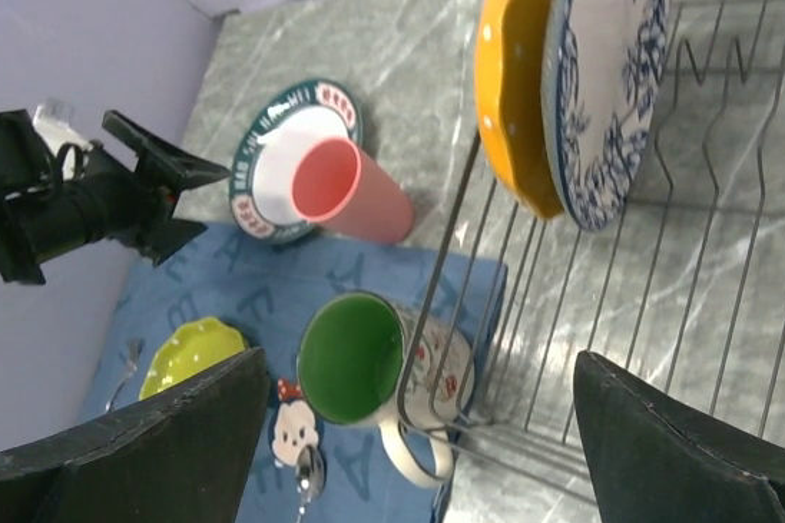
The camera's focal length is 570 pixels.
Along the gripper's forward direction, how far do the fingertips have left to the blue-patterned plate at <606, 39>?
[A] 0.813 meters
[B] 0.481 meters
[C] 0.285 meters
[D] 0.169 meters
=> C
whats the distance gripper tips -> the dish rack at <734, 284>
[A] 0.519 meters
[B] 0.333 meters
[C] 0.810 meters
=> B
The gripper must shift which way to line up with the blue-patterned plate at <606, 39>, left or right?
[A] left
[B] right
=> B
